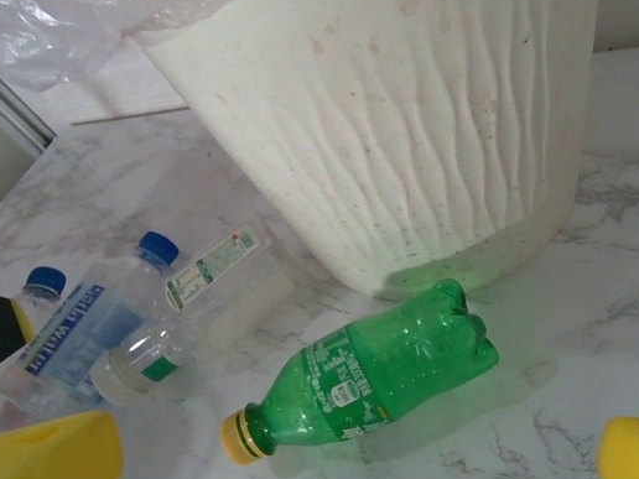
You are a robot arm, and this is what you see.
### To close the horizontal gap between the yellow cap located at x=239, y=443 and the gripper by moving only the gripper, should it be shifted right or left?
left

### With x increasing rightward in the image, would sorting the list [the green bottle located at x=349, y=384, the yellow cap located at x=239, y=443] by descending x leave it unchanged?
yes

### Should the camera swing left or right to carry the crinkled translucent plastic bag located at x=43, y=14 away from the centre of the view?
right

